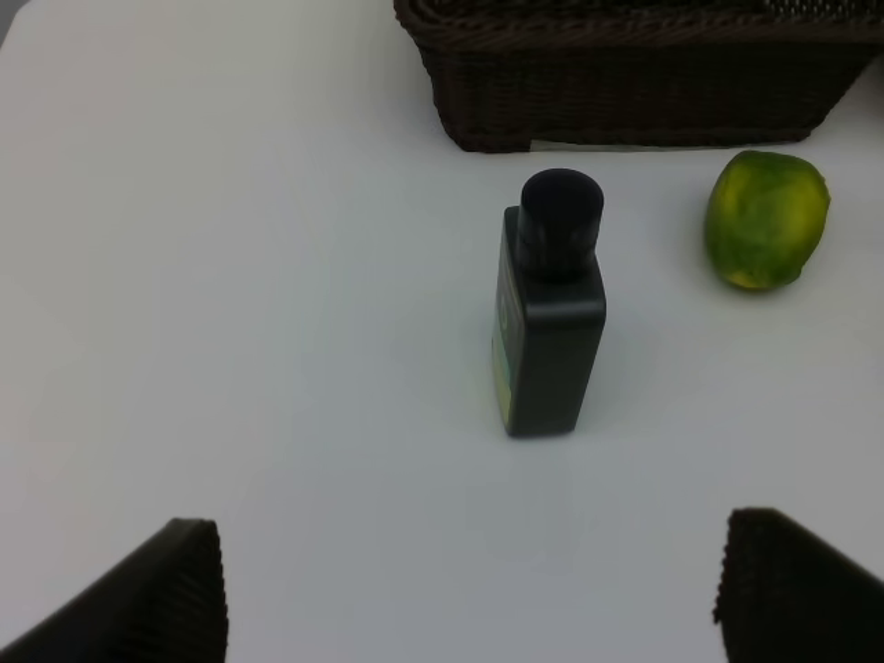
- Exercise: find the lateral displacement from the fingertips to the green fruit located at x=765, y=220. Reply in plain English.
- Measured left/right from the fingertips, the green fruit located at x=765, y=220 sits 16.1cm right.
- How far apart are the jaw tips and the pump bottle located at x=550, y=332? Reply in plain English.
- The distance from the fingertips to the pump bottle located at x=550, y=332 is 22.1cm.
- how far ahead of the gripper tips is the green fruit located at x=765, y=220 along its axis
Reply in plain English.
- Along where the gripper points, the separation between its tips and the green fruit located at x=765, y=220 is 32.0cm.
